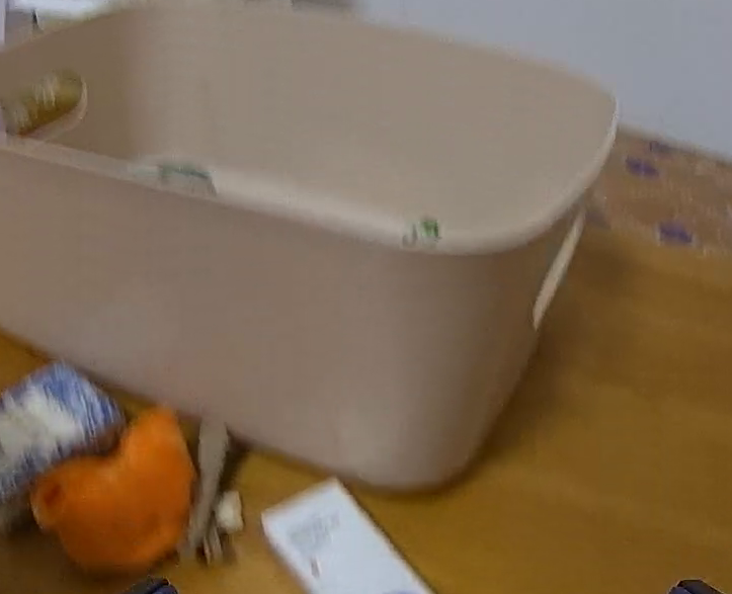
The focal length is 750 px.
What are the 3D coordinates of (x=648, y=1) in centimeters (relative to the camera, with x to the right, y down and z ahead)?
(22.6, -25.3, 56.6)

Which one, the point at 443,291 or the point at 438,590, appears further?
the point at 438,590

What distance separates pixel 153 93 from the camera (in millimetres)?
454

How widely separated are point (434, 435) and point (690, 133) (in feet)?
1.578

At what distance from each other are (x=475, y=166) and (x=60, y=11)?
1.104 feet

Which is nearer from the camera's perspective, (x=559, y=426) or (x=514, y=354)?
(x=514, y=354)

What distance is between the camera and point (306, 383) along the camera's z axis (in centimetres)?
25.1

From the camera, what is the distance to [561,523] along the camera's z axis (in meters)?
0.276

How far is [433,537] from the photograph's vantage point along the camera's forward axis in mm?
268

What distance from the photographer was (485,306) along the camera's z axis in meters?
0.222

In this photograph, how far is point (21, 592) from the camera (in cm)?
23.5

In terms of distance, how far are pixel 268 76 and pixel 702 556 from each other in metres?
0.339

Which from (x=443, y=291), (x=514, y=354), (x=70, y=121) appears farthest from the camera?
(x=70, y=121)

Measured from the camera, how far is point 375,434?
254mm

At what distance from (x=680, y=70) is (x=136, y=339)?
0.513 meters

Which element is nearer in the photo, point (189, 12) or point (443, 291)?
point (443, 291)

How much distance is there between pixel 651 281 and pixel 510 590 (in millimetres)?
241

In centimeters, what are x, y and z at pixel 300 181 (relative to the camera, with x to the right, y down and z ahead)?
(-4.0, -7.0, 45.2)

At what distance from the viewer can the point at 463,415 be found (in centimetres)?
25.5

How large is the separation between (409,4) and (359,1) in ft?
0.151

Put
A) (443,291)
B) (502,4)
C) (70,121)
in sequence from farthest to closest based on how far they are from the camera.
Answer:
1. (502,4)
2. (70,121)
3. (443,291)

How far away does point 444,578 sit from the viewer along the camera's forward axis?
0.829ft

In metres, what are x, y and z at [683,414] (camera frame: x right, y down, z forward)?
(0.150, 0.053, 0.332)
